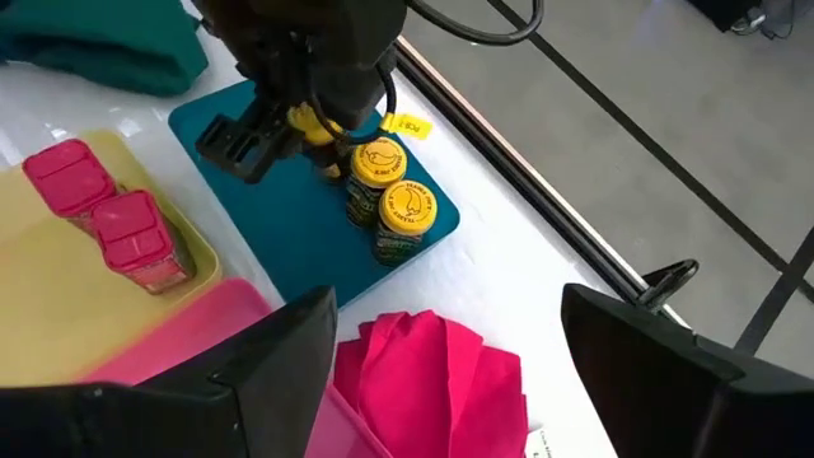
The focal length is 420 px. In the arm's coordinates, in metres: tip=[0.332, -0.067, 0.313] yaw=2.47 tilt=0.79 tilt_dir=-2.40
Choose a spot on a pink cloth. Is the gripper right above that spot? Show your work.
Pink cloth: at (433, 363)
Spot straight below the gripper: (372, 380)
Error right in the image ≈ 0.057 m
Error up in the image ≈ 0.017 m
Image right, in the arm's axes = (cos(yaw), sin(yaw)) = (cos(2.47), sin(2.47)) = (-0.783, 0.622)
Image up, in the arm's axes = (-sin(yaw), cos(yaw)) = (-0.622, -0.783)
Move = error right × image right + error up × image up = 0.057 × (-0.783, 0.622) + 0.017 × (-0.622, -0.783) = (-0.055, 0.022) m
New position = tip + move = (0.332, -0.067) + (-0.055, 0.022) = (0.277, -0.045) m
Distance to move = √((-0.055)² + 0.022²) = 0.059 m
Lined up (within 0.02 m)? 0.059 ≥ 0.02, so no
